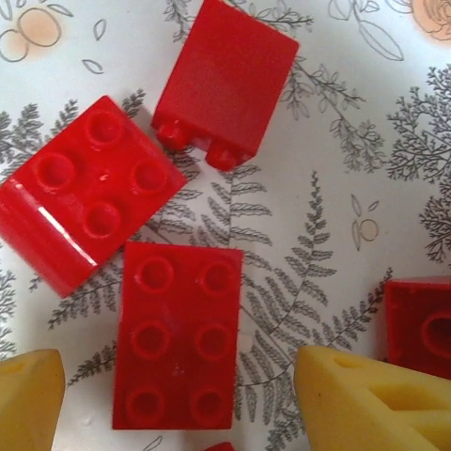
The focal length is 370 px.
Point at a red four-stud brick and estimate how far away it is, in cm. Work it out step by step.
Location: (86, 194)
Endpoints: (20, 255), (144, 134)
Apparent span = sqrt((144 - 20)^2 + (255 - 134)^2) = 173 px
Real span: about 4.6 cm
Depth = focal length * real span / apparent span = 370 * 4.6 / 173 = 9.8 cm
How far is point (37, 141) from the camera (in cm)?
11.0
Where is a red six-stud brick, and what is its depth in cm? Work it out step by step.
Location: (175, 335)
Endpoints: (171, 429), (183, 245)
Apparent span = sqrt((183 - 171)^2 + (429 - 245)^2) = 184 px
Real span: about 4.7 cm
Depth = focal length * real span / apparent span = 370 * 4.7 / 184 = 9.5 cm
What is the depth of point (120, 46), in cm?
11.5
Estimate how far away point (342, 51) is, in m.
0.128
